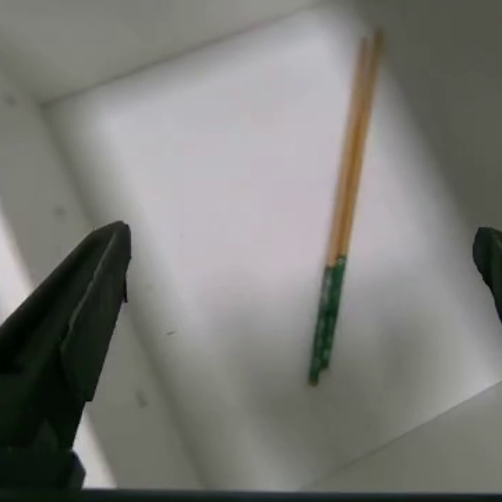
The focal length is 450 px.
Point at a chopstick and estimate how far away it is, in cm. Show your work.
Pixel: (371, 48)
Edge pixels: (314, 384), (371, 40)
Apparent size = √((371 - 314)² + (384 - 40)²) = 349 px
Physical size ≈ 23.6 cm
Distance = focal length × physical size / apparent size = 450 × 23.6 / 349 = 30.4 cm
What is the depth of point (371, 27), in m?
0.317
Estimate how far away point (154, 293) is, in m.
0.272
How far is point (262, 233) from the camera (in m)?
0.281
